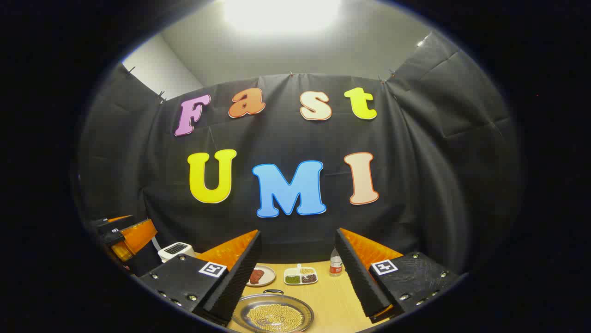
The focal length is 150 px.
Measure the straight-line distance from the bottle located at column 336, row 265 to the divided dish located at column 300, row 275. A rough figure will do.
Answer:
184 millimeters
i need the depth for the bottle located at column 336, row 265
A rough figure will do.
Answer:
513 millimeters
how far away is the divided dish located at column 300, row 275 from the camera in this shot
A rough figure will do.
Answer:
538 millimeters
Straight-line distance, the surface at column 316, row 207 to the surface at column 237, row 118? A rough figure will do.
Answer:
677 millimeters
Identify whichever of the surface at column 313, row 273 and the surface at column 264, row 93 lies farther from the camera.
Answer:
the surface at column 264, row 93
Distance of the surface at column 401, row 101 from the lens? A rough figure will do.
Answer:
628 millimeters
Let me know the depth of the surface at column 316, row 207. A rough figure will do.
Answer:
692 millimeters
Quick one: depth of the surface at column 346, row 102? A rough figure will do.
Answer:
728 millimeters
